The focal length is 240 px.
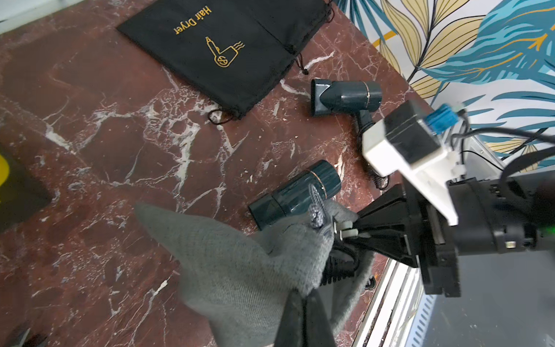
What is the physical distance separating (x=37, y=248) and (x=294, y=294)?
39.7cm

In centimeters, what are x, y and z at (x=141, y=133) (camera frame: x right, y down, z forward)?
(-21.1, -6.0, 41.0)

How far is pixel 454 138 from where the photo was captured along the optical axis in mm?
167

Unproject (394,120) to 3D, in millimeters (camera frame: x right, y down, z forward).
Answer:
(85, -36, 168)

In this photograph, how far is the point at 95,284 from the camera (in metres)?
0.352

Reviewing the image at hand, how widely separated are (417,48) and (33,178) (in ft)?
2.670

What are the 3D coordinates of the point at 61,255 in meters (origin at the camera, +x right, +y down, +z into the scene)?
(-0.272, 0.096, 0.349)

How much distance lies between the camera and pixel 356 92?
19.12 inches

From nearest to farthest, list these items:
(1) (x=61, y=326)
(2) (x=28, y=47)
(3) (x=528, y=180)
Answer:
(3) (x=528, y=180)
(1) (x=61, y=326)
(2) (x=28, y=47)

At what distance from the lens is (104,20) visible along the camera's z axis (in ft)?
1.430

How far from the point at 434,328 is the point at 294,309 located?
56.2 cm

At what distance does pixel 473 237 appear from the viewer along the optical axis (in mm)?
182

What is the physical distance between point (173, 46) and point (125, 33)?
7.4cm

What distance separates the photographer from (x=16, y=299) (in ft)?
1.080

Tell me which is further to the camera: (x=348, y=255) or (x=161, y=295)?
(x=161, y=295)

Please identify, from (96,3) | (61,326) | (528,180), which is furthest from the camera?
(96,3)

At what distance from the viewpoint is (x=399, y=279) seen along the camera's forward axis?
48.3 centimetres

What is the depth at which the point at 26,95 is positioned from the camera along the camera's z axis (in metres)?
0.379

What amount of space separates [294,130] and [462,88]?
51.0cm

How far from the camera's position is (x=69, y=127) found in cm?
38.5

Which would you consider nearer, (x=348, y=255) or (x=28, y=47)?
(x=348, y=255)

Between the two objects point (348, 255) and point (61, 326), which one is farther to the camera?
point (61, 326)

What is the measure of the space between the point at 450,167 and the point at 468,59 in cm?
58.7
